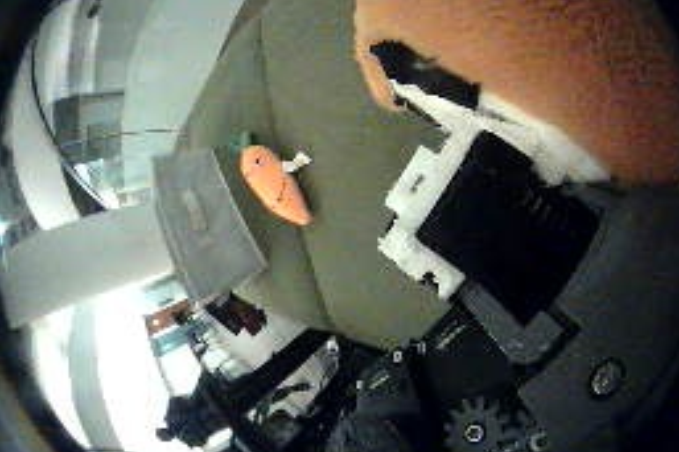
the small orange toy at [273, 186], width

5.9 centimeters

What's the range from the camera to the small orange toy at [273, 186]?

26.8 centimeters

